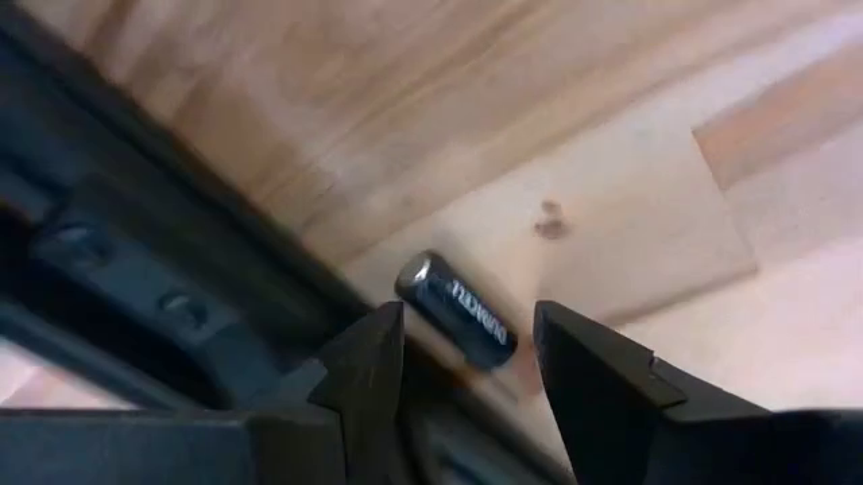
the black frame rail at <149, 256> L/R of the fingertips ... Left.
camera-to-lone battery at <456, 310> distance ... 0.111m.
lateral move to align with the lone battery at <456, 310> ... Left by 0.005m.
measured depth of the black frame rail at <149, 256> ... 0.094m.
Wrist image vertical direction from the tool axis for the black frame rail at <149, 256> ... Up.
